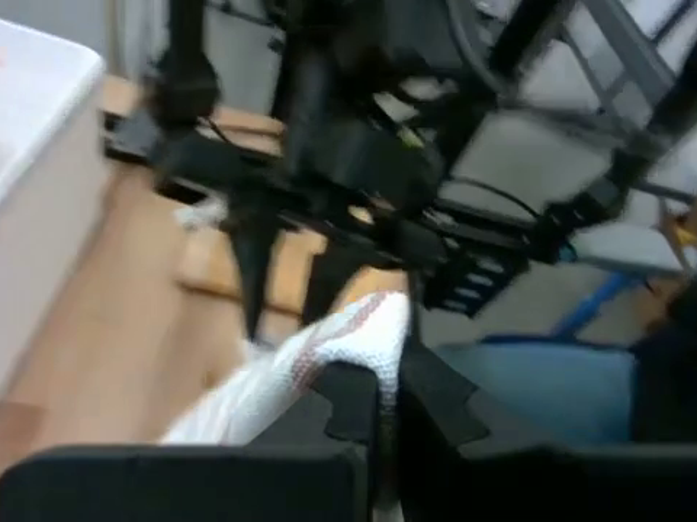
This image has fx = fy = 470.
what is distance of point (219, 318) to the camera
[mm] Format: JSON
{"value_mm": 562}
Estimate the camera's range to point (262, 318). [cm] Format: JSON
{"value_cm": 27.4}
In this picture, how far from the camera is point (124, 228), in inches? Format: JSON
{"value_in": 23.4}
